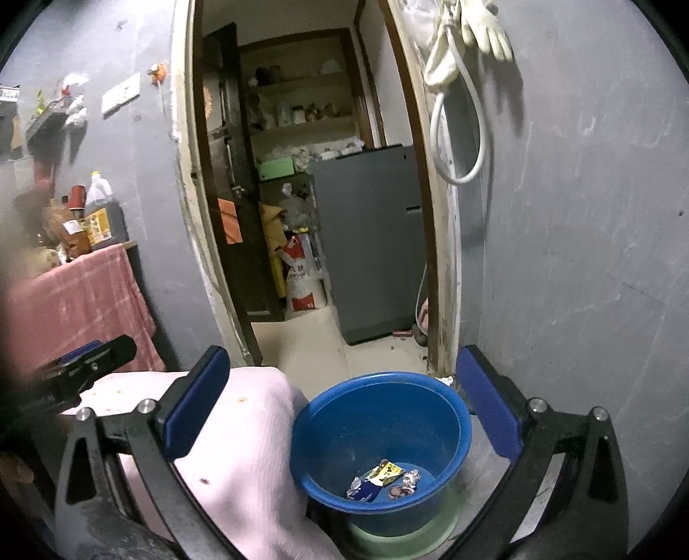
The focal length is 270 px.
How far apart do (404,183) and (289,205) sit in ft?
2.753

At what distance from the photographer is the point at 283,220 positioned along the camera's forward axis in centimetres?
167.5

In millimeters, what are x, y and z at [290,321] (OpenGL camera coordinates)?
(-309, -295, -1608)

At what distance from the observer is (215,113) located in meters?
1.229

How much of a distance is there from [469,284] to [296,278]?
111.7cm

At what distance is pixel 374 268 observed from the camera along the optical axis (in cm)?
113.5

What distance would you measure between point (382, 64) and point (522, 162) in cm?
123.2

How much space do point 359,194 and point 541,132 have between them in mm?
743

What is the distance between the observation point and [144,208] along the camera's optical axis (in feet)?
2.015

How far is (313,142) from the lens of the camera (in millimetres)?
1795

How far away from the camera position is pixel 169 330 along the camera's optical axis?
73.4 centimetres

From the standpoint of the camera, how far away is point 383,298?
1188 millimetres

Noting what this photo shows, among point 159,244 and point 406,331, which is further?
point 406,331

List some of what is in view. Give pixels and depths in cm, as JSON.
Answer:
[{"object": "grey washing machine", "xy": [370, 241], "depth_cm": 109.7}, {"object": "trash", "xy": [384, 482], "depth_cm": 44.5}, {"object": "blue basin", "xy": [448, 405], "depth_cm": 35.2}]

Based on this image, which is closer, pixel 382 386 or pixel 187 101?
pixel 382 386

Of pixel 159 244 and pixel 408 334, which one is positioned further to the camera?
pixel 408 334

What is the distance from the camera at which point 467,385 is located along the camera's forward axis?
94mm

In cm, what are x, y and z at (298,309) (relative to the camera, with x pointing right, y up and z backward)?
(-26.8, -23.2, -170.4)
